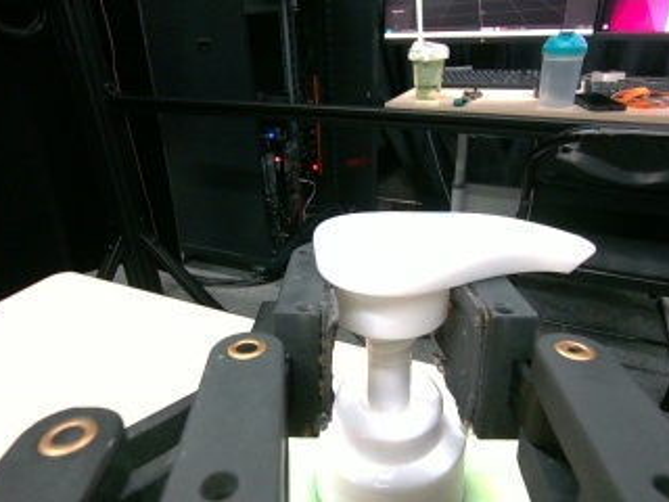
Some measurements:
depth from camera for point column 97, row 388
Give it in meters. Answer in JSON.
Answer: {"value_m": 0.447}
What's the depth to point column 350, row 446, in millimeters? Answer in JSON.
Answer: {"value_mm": 108}
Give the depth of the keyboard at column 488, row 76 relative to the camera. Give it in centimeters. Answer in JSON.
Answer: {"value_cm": 131.0}
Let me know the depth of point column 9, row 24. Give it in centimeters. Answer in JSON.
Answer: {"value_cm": 118.2}
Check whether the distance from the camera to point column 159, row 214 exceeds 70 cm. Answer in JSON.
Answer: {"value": true}
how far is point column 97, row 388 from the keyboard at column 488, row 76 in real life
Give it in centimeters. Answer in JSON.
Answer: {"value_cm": 127.4}
